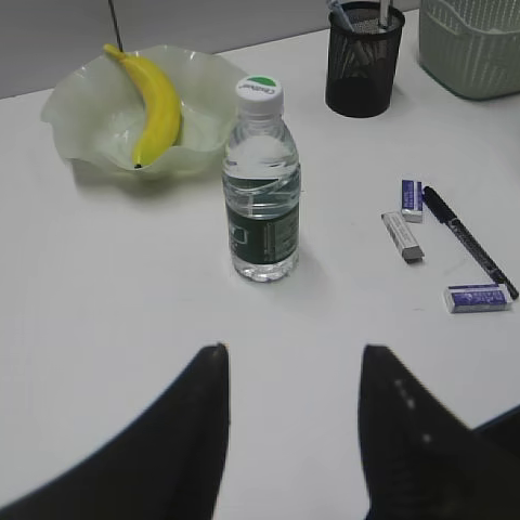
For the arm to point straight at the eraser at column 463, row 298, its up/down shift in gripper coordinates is 5.0 inches down.
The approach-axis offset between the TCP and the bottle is 10.2 inches.
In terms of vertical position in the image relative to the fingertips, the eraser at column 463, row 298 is further up.
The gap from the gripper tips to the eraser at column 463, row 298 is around 13.5 inches.
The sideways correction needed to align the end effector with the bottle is 0.7 inches left.
